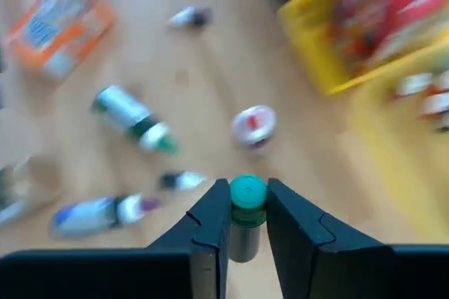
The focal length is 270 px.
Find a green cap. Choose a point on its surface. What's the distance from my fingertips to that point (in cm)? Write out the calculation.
Where the fingertips would meet: pixel (252, 193), depth ≈ 10.9 cm
Green cap: pixel (248, 185), depth ≈ 10.2 cm
Forward = object depth - fingertip depth = 10.2 - 10.9 = -0.7 cm
Right of the fingertips ≈ -0.2 cm
Down from the fingertips ≈ -0.4 cm
Distance = √(forward² + right² + down²) = √((-0.7)² + (-0.2)² + (-0.4)²) = 0.8 cm
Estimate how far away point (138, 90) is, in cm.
35.3
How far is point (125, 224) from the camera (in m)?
0.32
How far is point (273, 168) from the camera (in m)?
0.31
